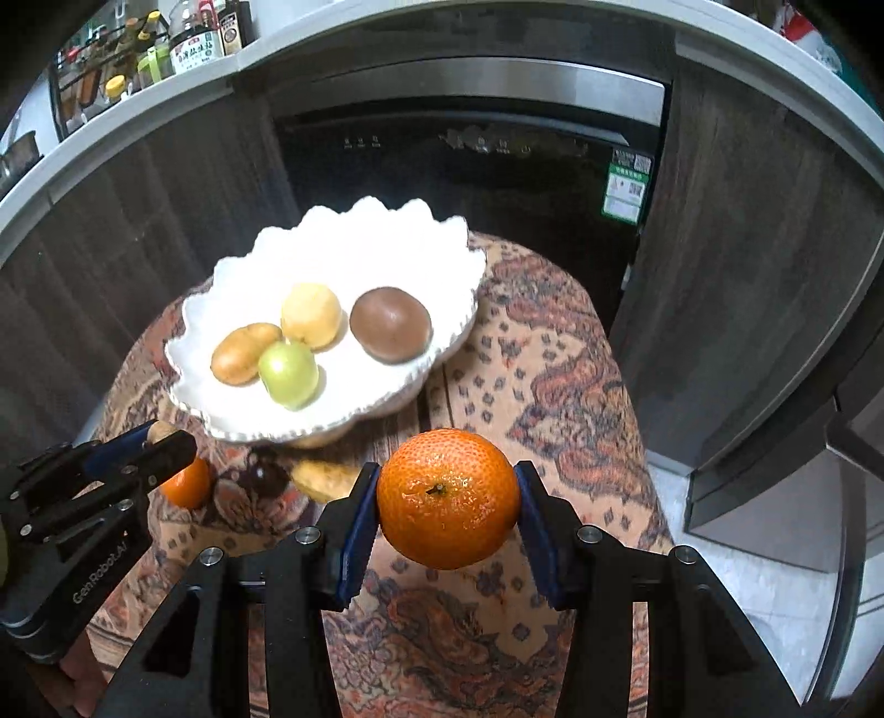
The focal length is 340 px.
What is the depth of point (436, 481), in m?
0.092
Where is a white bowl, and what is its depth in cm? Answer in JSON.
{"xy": [366, 248], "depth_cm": 33.3}
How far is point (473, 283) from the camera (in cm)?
24.3
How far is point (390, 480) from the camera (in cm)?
9.8
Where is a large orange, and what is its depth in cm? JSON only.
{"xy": [449, 497], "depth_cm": 8.9}
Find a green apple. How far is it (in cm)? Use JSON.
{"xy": [287, 367], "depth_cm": 22.5}
